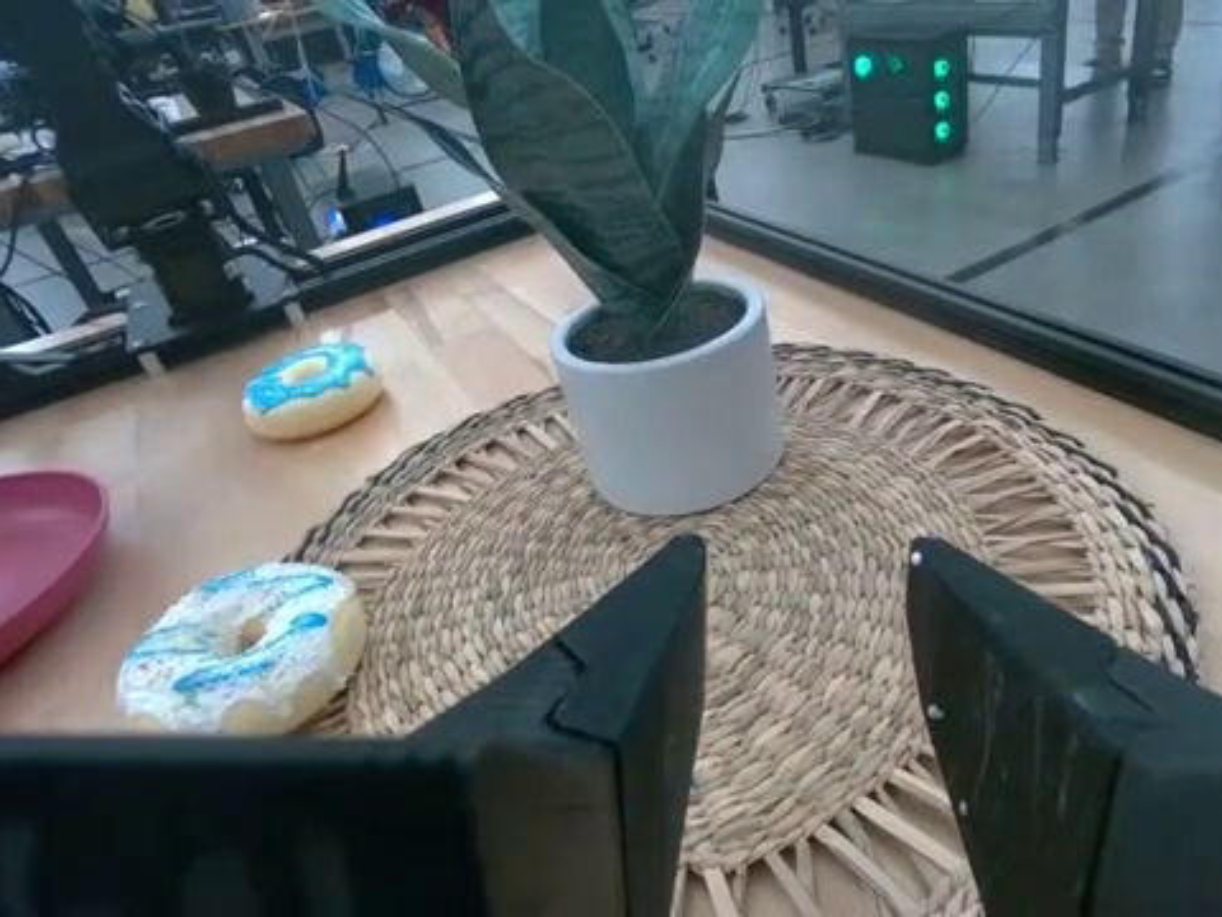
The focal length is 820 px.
Suppose a haze effect is added that grows stronger toward the bottom of the picture; which of the cream-white donut at column 240, row 663 or the small blue-iced donut at column 314, row 390 looks hazier?
(A) the cream-white donut
(B) the small blue-iced donut
A

Using top-left origin pixel coordinates, which of the small blue-iced donut at column 314, row 390 or the cream-white donut at column 240, row 663 has the minimum vertical coordinate?
(A) the small blue-iced donut
(B) the cream-white donut
A

